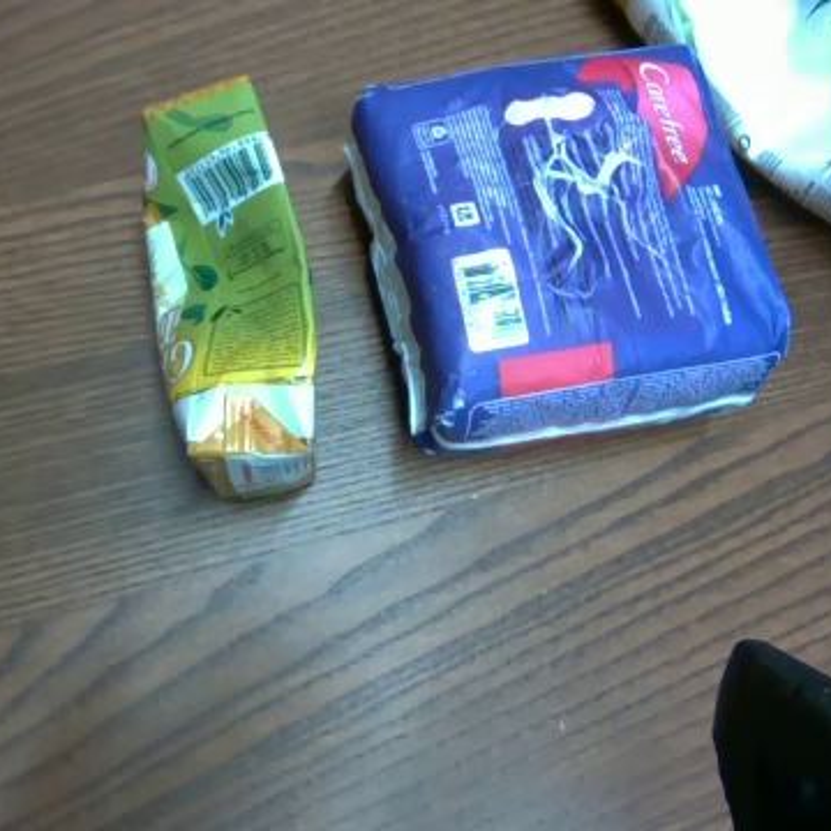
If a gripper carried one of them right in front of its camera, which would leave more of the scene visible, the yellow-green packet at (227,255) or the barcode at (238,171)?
The barcode
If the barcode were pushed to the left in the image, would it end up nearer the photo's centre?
No
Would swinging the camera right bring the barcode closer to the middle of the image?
No
